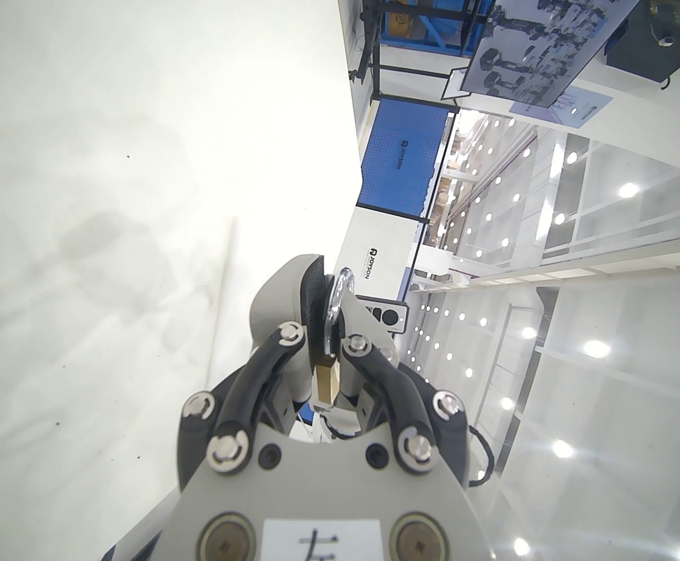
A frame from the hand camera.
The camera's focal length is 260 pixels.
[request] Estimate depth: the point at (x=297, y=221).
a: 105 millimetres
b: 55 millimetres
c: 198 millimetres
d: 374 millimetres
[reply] d
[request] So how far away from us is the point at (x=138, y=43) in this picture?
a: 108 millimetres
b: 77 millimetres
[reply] a
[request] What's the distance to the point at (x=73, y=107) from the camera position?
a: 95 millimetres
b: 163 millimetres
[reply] a
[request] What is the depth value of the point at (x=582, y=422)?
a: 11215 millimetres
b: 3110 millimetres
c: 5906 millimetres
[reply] b
